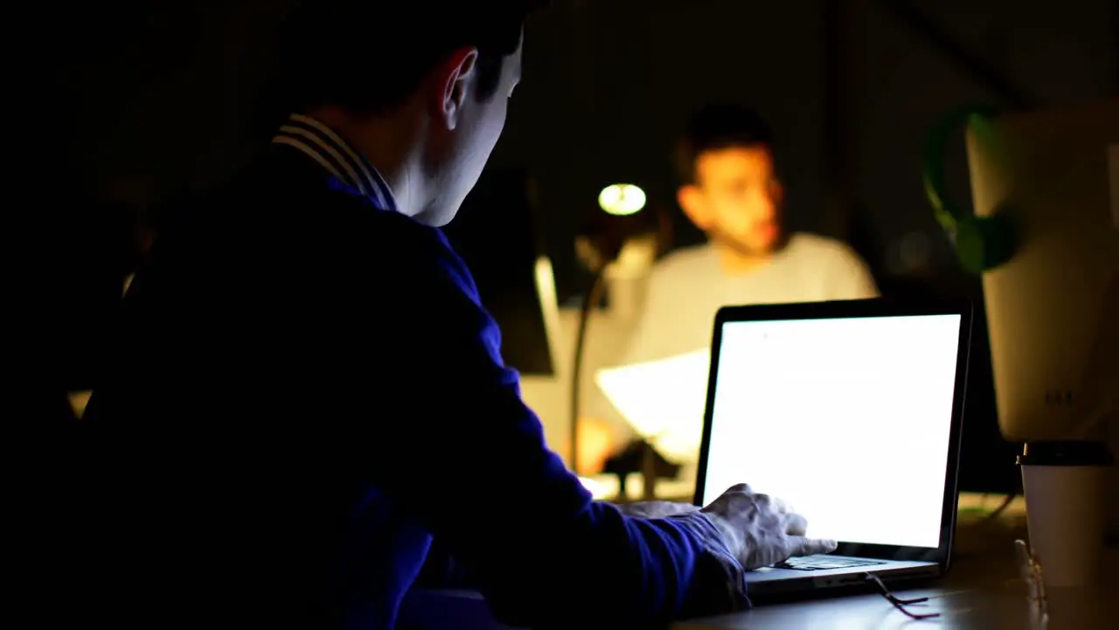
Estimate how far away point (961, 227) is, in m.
1.354
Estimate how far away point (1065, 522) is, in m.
1.044
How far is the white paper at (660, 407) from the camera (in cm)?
194.1
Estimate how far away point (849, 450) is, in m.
1.165
